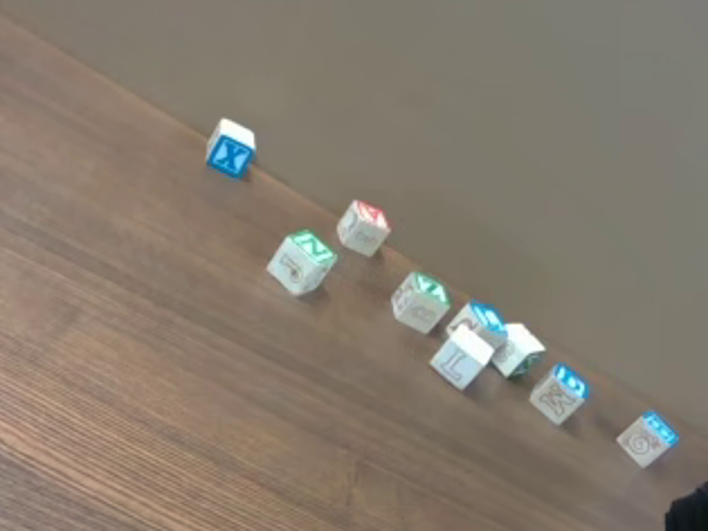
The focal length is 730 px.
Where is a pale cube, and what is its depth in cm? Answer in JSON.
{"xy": [419, 298], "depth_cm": 53.8}
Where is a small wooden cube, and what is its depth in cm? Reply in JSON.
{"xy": [464, 354], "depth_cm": 50.7}
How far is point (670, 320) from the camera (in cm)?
65.3
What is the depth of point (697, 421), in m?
0.700
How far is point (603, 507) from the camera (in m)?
0.495
